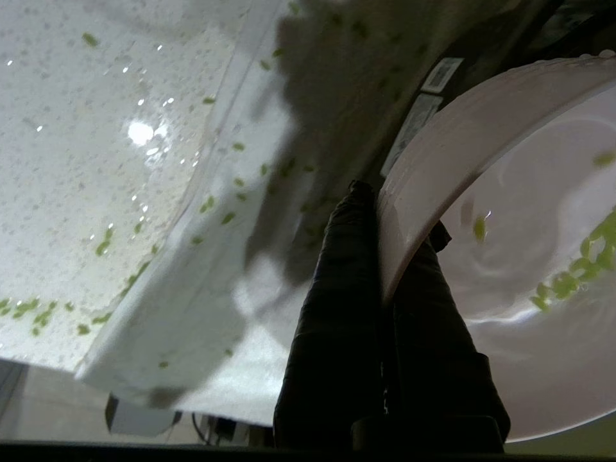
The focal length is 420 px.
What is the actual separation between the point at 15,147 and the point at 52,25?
3.21 inches

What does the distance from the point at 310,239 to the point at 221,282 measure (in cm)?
8.3

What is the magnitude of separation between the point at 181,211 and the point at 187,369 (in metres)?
0.15

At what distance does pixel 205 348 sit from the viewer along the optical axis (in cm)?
37.9

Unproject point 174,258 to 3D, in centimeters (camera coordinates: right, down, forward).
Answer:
(-10.5, 2.2, 34.0)

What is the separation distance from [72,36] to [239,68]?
0.336ft

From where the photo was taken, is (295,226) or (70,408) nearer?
(295,226)

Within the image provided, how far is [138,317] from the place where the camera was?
353 millimetres

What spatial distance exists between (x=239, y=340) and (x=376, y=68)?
0.26 m

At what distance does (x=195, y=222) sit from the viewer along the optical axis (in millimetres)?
332

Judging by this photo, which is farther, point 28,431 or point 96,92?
point 28,431

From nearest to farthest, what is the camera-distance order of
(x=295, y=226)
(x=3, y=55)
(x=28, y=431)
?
1. (x=3, y=55)
2. (x=295, y=226)
3. (x=28, y=431)

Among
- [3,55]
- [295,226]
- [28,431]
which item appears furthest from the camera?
[28,431]

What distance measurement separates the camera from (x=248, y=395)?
1.346 feet

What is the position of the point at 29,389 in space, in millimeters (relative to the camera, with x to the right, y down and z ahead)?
(-753, 430, 1176)

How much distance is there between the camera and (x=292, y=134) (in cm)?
31.9

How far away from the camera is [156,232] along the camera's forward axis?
0.33 m

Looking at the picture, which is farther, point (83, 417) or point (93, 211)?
point (83, 417)

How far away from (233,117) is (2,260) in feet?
0.63

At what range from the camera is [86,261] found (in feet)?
1.07

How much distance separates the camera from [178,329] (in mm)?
365

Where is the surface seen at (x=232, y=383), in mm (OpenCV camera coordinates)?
(-71, 143, 400)

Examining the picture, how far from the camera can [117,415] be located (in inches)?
39.65
